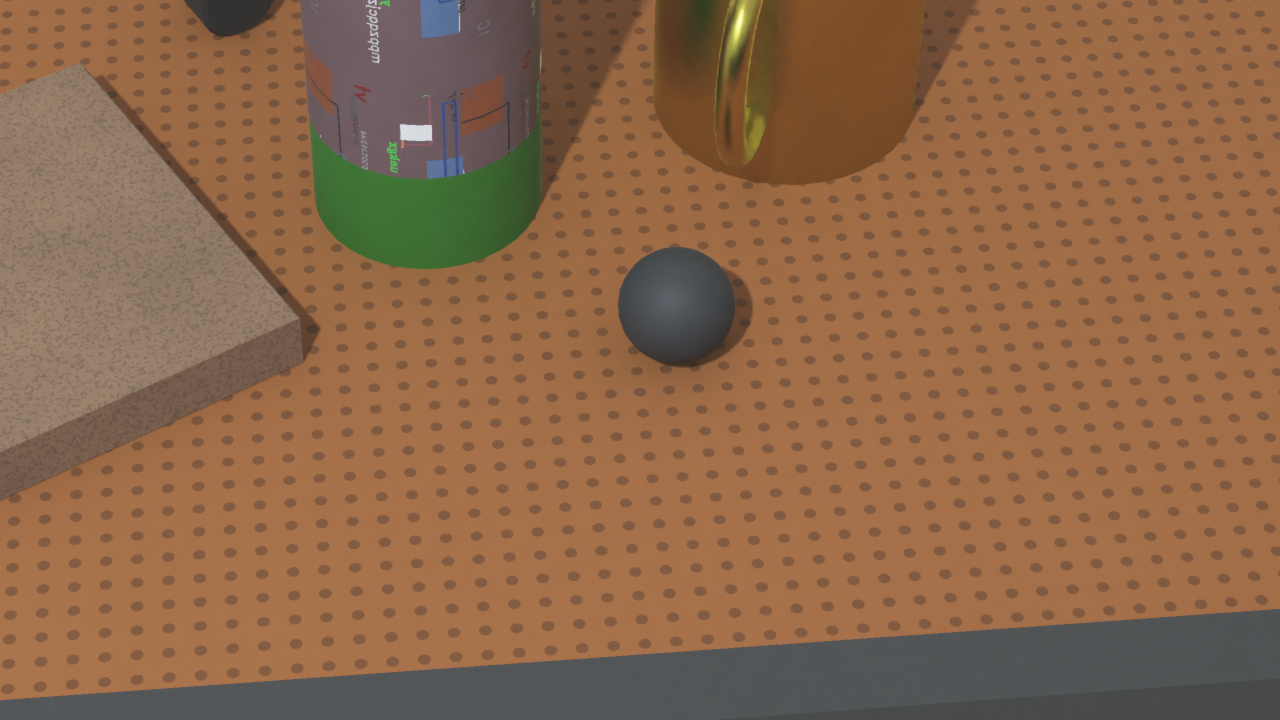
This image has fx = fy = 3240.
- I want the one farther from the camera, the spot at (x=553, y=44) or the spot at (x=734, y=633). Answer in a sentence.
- The farther one is the spot at (x=553, y=44).
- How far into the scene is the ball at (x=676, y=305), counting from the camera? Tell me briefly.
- Roughly 100.2 centimeters from the viewpoint.
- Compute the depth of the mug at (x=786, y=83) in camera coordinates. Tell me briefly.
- Roughly 105.7 centimeters from the viewpoint.
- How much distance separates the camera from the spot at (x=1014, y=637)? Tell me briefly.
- Roughly 73.6 centimeters.
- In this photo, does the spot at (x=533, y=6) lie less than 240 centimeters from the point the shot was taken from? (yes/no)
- yes
